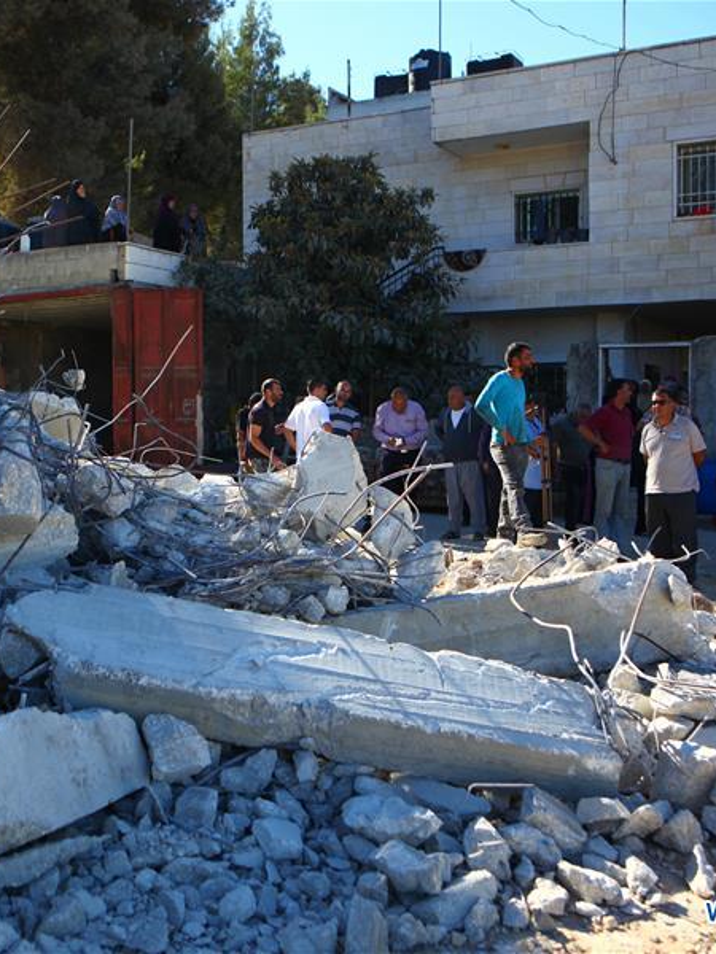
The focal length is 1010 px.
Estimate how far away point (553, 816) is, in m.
3.09
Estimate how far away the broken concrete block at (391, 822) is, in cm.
293.4
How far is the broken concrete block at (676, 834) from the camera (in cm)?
318.9
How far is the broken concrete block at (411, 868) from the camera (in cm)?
278.1
